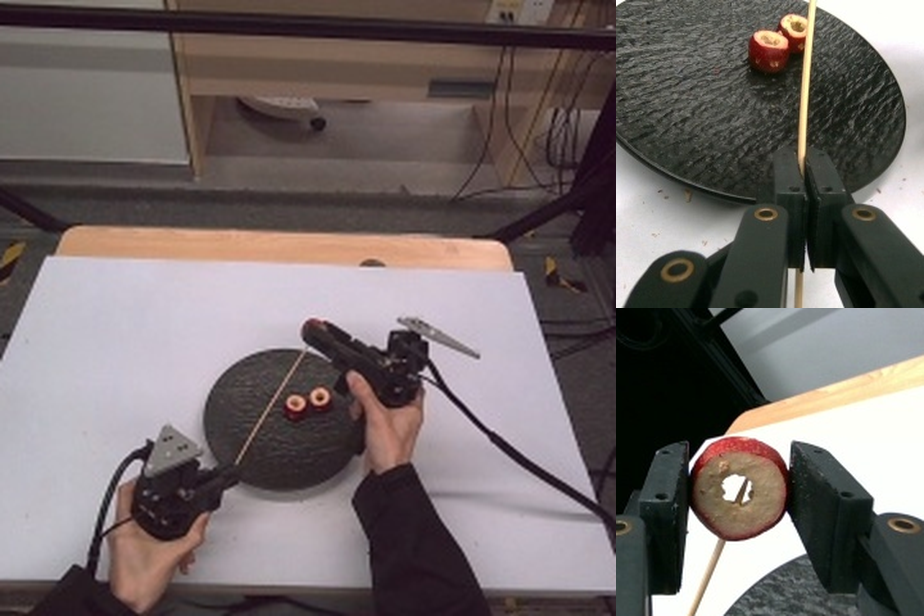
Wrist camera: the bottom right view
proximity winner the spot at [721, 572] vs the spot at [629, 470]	The spot at [721, 572]
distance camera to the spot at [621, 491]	4 feet
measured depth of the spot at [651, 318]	5 feet
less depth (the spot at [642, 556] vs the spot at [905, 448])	The spot at [642, 556]
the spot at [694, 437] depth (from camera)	5 feet
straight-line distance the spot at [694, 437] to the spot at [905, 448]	5 feet
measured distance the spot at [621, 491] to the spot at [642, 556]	5 feet
